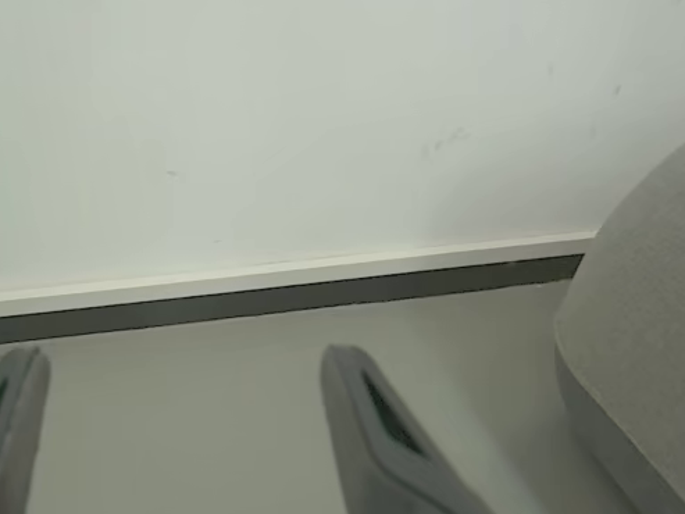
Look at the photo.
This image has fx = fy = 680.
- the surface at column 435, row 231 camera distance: 85.5 cm
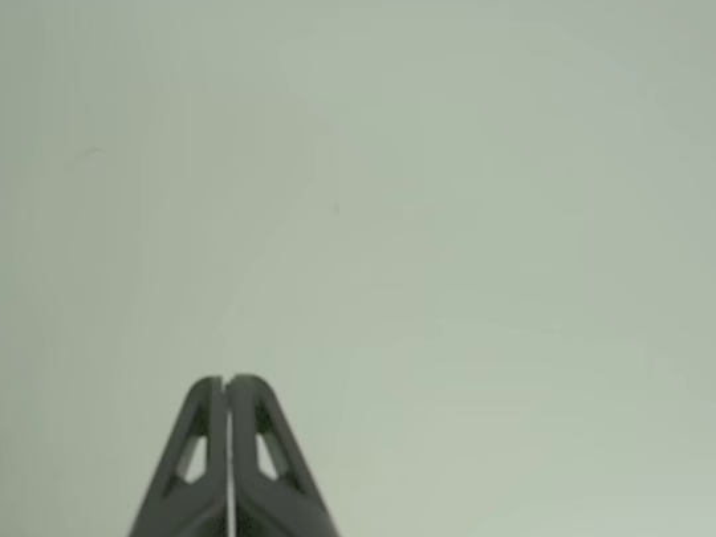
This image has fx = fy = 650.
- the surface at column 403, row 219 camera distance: 67.9 cm
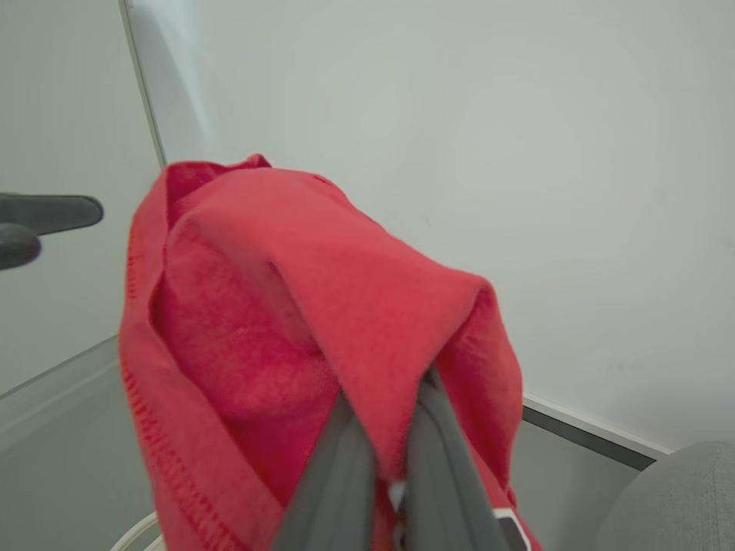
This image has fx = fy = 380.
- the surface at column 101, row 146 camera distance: 79.2 cm
